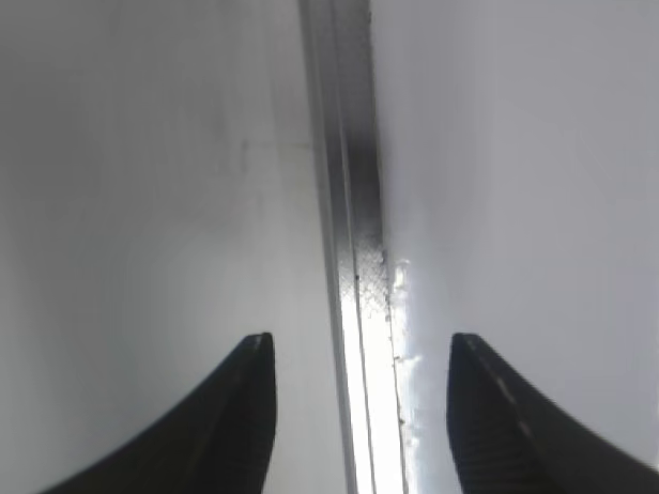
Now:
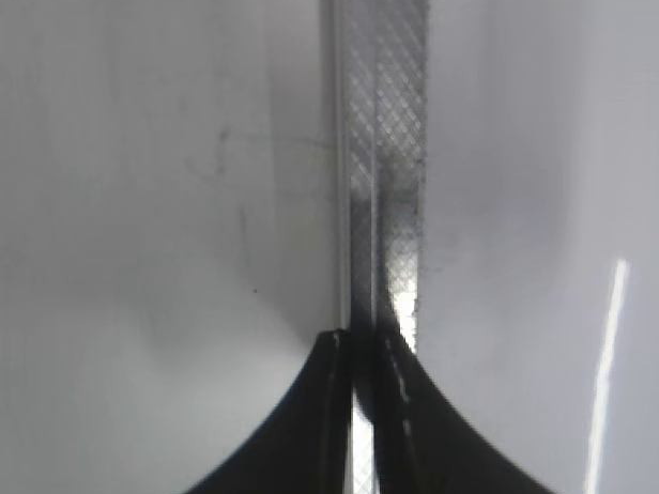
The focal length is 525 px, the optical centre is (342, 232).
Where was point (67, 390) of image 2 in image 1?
[143, 334]
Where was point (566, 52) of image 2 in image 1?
[473, 81]
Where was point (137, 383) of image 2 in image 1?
[190, 328]
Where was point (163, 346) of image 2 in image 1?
[207, 301]
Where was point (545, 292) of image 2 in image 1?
[481, 253]
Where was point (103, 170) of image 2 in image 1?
[166, 177]
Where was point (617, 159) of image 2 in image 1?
[522, 153]
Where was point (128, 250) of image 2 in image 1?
[183, 232]
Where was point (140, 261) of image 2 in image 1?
[191, 239]
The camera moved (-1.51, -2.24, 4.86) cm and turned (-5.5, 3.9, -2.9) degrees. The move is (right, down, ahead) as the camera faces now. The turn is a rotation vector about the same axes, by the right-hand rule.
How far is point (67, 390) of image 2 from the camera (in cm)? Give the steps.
Same point in image 1: (143, 334)
Lens distortion: small
Without the rotation = (143, 334) rotated by (5.5, -3.9, 2.9) degrees = (100, 273)
Shift in y = 273 − 390 = -117 px
Pixels from centre = 273 − 232 = 41 px
Depth = (focal length × move down − pixels from centre × move ahead) ÷ shift = (525 × (-2.24) − 41 × 4.86) ÷ (-117) = (-1176 − 199.26) ÷ (-117) = -1375.26 ÷ (-117) = 11.8 cm
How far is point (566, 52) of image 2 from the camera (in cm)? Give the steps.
Same point in image 1: (473, 81)
Lens distortion: small
Without the rotation = (473, 81) rotated by (5.5, -3.9, 2.9) degrees = (448, 34)
Shift in x = 448 − 566 = -118 px
Pixels from centre = 448 − 342 = 106 px
Depth = (focal length × move right − pixels from centre × move ahead) ÷ shift = (525 × (-1.51) − 106 × 4.86) ÷ (-118) = (-792.75 − 515.16) ÷ (-118) = -1307.91 ÷ (-118) = 11.1 cm
